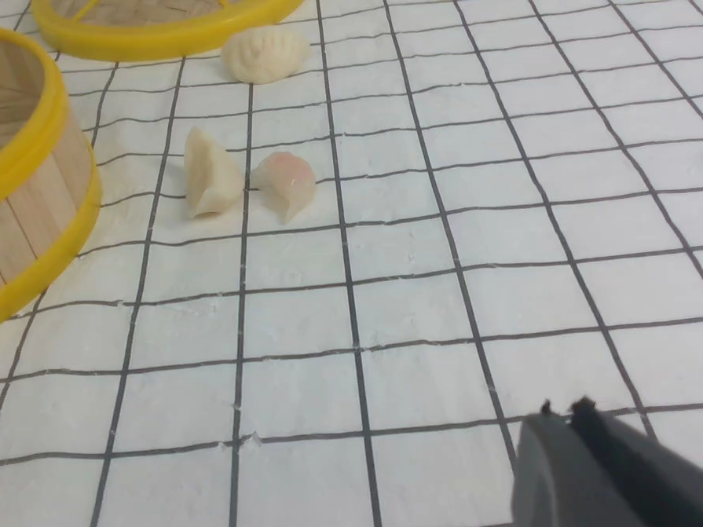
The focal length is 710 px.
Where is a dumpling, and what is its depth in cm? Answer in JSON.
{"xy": [266, 52], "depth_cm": 47.1}
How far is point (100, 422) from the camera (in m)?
0.283
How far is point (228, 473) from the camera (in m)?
0.258
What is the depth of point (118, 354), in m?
0.308
